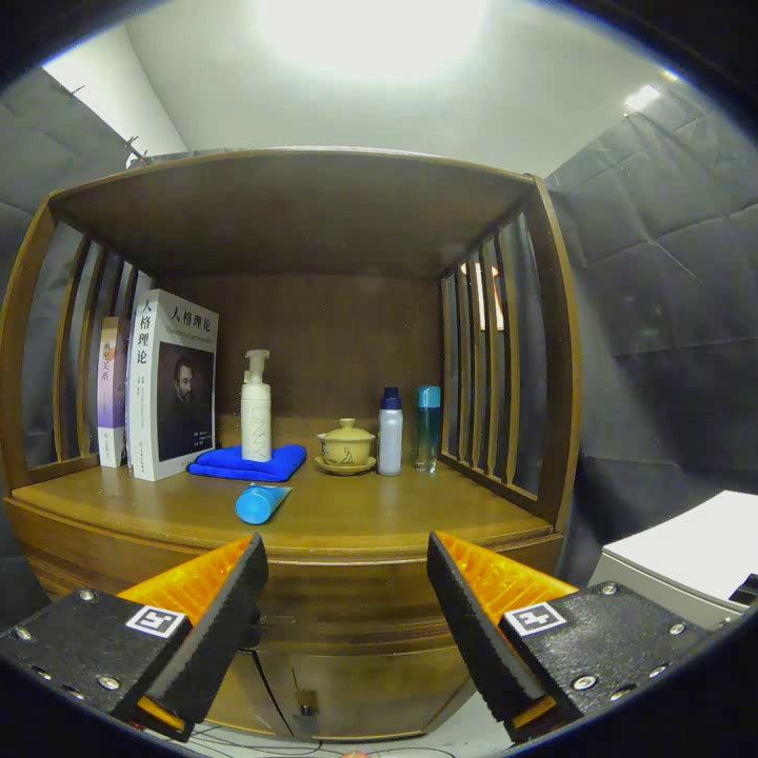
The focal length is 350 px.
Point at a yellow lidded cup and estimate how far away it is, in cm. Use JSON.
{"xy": [346, 444], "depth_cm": 45.7}
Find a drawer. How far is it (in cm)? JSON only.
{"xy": [346, 610], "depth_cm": 21.4}
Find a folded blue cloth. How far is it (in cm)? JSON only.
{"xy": [240, 469], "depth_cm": 42.5}
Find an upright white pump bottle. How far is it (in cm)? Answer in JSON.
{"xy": [256, 409], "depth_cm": 47.5}
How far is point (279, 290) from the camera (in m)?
0.585
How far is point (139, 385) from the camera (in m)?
0.365
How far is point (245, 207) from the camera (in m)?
0.338
